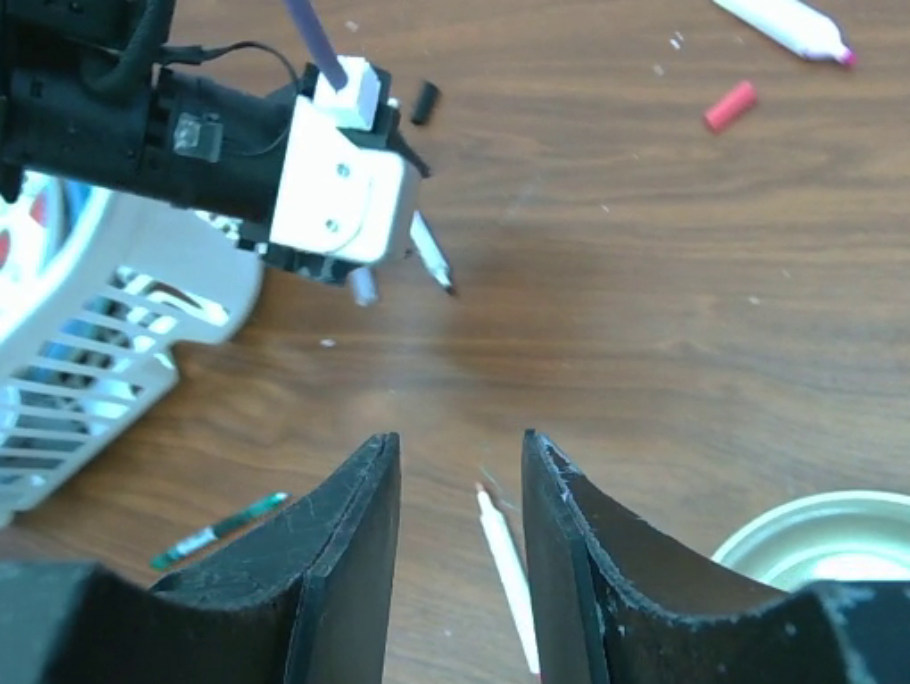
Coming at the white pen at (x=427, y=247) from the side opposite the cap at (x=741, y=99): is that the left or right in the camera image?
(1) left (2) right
1
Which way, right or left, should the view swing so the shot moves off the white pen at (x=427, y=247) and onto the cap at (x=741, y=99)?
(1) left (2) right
2
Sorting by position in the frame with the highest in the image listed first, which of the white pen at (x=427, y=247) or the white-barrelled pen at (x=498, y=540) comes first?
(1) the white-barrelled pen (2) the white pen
2
